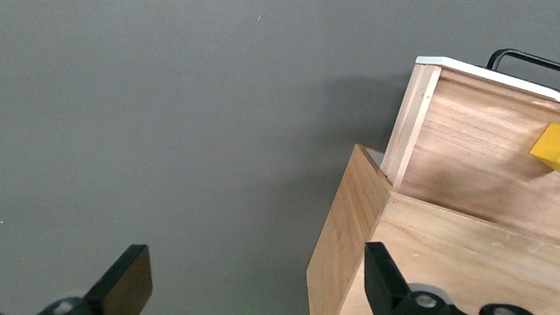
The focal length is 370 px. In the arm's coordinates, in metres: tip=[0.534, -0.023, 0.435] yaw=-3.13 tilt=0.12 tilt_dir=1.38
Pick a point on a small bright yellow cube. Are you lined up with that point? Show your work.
Small bright yellow cube: at (558, 147)
Spot straight below the gripper: (282, 109)
Gap right in the picture ≈ 0.339 m
Gap up in the picture ≈ -0.027 m
Picture right, in the arm's axes = (cos(yaw), sin(yaw)) = (cos(-3.13), sin(-3.13)) = (-1.000, -0.012)
Picture up, in the arm's axes = (-sin(yaw), cos(yaw)) = (0.012, -1.000)
Move = gap right * picture right + gap up * picture up = 0.339 * (-1.000, -0.012) + (-0.027) * (0.012, -1.000) = (-0.339, 0.023) m
Target = tip + move = (0.534, -0.023) + (-0.339, 0.023) = (0.195, 0.000) m
Distance to move = sqrt((-0.339)^2 + 0.023^2) = 0.340 m
Lined up (within 0.02 m)? 0.340 >= 0.02, so no
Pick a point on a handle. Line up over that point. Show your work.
Handle: at (508, 52)
Spot straight below the gripper: (282, 109)
Gap right in the picture ≈ 0.274 m
Gap up in the picture ≈ 0.087 m
Picture right, in the arm's axes = (cos(yaw), sin(yaw)) = (cos(-3.13), sin(-3.13)) = (-1.000, -0.012)
Picture up, in the arm's axes = (-sin(yaw), cos(yaw)) = (0.012, -1.000)
Move = gap right * picture right + gap up * picture up = 0.274 * (-1.000, -0.012) + 0.087 * (0.012, -1.000) = (-0.273, -0.090) m
Target = tip + move = (0.534, -0.023) + (-0.273, -0.090) = (0.261, -0.113) m
Distance to move = sqrt((-0.273)^2 + (-0.090)^2) = 0.287 m
Already lined up (within 0.02 m)? 0.287 >= 0.02, so no
